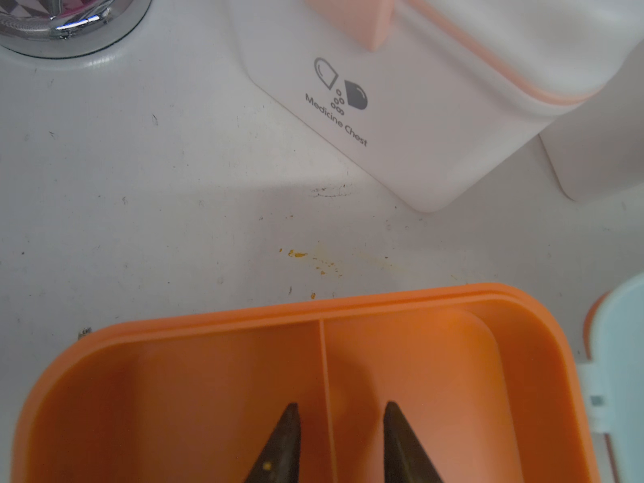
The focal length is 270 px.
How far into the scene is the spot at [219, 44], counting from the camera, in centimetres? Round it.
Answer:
I'd say 26 cm.
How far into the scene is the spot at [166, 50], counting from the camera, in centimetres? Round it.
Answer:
I'd say 25 cm.
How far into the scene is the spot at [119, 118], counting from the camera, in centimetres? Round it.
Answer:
I'd say 24 cm.
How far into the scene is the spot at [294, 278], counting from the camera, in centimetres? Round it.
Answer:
I'd say 21 cm.
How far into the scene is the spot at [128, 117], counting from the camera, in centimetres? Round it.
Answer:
I'd say 24 cm.
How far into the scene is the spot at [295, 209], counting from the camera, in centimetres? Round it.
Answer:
I'd say 22 cm.
